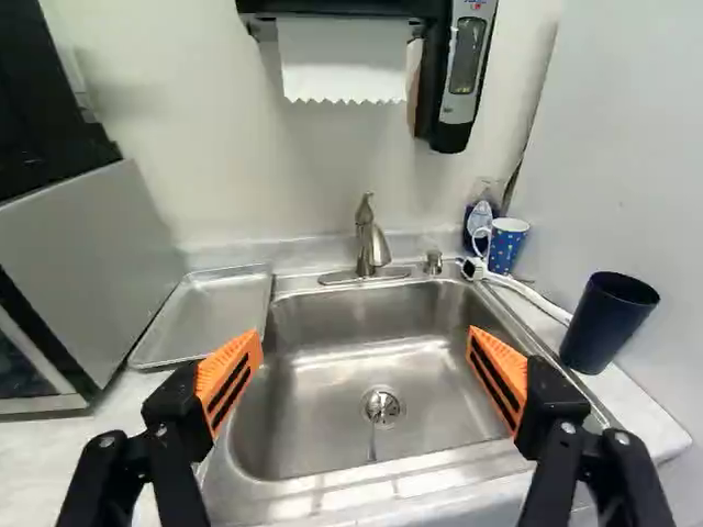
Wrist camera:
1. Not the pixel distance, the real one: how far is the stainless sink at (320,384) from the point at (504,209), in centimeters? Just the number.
70.7
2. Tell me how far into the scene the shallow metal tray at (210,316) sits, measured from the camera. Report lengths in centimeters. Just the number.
59.5
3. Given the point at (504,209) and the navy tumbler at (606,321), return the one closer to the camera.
navy tumbler at (606,321)
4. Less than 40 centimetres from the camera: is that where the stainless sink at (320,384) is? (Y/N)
N
